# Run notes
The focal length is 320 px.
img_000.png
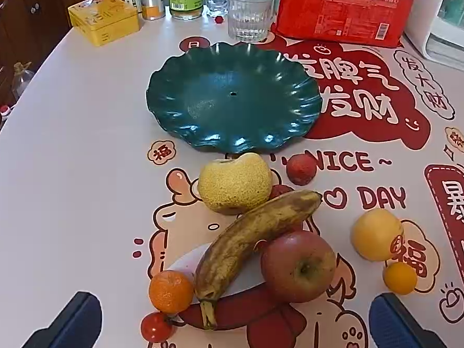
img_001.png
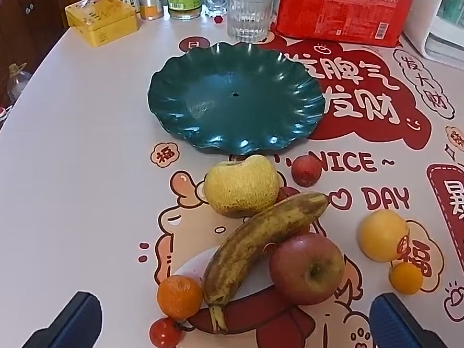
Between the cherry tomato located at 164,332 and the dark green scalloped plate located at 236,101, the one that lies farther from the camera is the dark green scalloped plate.
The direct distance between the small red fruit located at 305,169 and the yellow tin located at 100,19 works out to 0.481 metres.
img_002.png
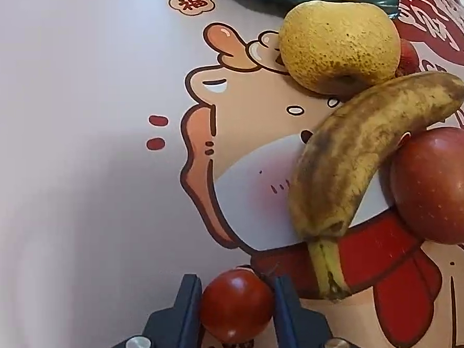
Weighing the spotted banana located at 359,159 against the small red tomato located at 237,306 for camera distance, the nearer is the small red tomato.
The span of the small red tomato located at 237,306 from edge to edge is 0.027 metres.
